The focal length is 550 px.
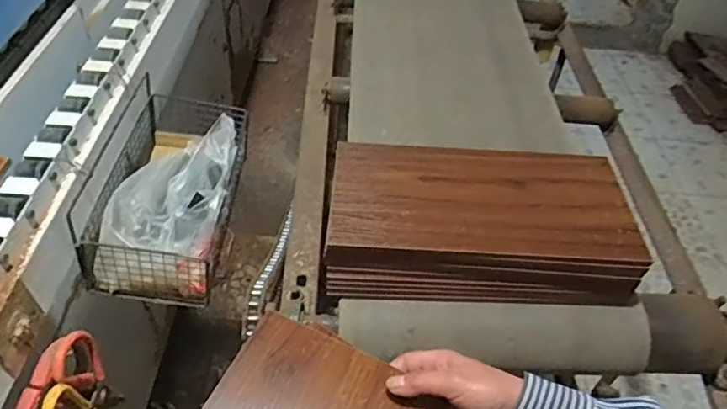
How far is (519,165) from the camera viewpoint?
2.569ft

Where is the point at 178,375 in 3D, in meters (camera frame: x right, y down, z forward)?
(-0.450, 0.417, 1.337)

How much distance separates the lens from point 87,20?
778mm

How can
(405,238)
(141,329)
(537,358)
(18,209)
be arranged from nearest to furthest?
1. (18,209)
2. (405,238)
3. (537,358)
4. (141,329)

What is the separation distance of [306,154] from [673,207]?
5.816 feet

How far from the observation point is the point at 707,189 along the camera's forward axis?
2.308 m

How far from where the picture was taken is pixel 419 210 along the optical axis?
695 mm

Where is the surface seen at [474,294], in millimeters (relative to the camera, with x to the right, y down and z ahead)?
(143, 117, 708)

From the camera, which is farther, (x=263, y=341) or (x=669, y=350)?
(x=669, y=350)

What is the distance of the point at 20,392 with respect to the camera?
48.9cm

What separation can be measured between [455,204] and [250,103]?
62.05 inches

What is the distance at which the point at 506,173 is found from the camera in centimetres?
77.0

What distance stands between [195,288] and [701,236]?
6.740ft

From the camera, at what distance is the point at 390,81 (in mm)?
1062

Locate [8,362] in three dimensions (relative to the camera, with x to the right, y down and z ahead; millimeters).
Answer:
(-296, 131, 457)

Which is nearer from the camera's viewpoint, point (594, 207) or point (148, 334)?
point (594, 207)

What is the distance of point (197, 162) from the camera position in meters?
0.673

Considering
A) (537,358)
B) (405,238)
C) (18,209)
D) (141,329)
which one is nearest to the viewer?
(18,209)

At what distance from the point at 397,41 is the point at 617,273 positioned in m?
0.618

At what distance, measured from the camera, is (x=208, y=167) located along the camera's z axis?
2.215ft

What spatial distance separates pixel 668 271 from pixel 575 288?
326 millimetres

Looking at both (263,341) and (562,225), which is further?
(562,225)

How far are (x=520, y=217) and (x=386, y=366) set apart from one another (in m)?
0.291
